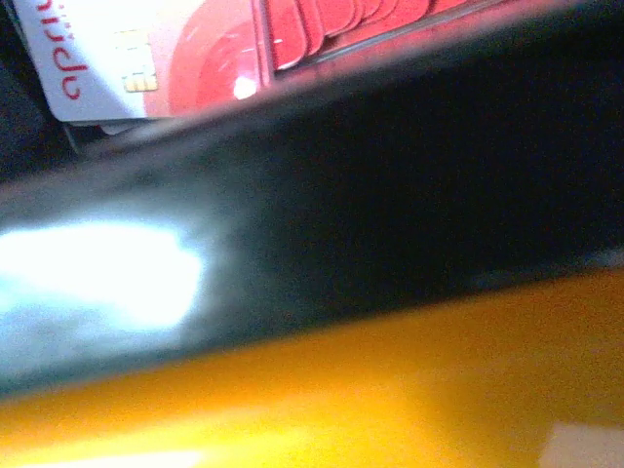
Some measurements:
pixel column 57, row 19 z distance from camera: 8.3cm.
